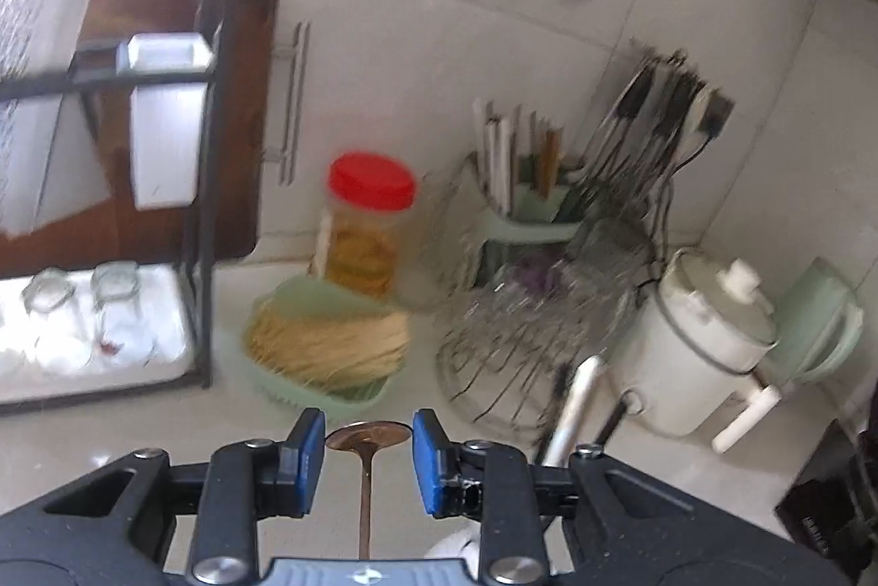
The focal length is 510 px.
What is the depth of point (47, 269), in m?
0.380
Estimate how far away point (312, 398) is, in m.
0.408
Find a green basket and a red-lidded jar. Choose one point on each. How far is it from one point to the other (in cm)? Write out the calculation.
Green basket: pixel (301, 296), depth: about 49.4 cm
Red-lidded jar: pixel (368, 189), depth: about 47.1 cm
Difference across the image: about 12.0 cm
Depth difference = 49.4 - 47.1 = 2.3 cm
Straight-line distance = sqrt(difference across the image^2 + depth difference^2) = sqrt(12.0^2 + 2.3^2) = 12.2 cm
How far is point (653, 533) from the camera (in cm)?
6.2
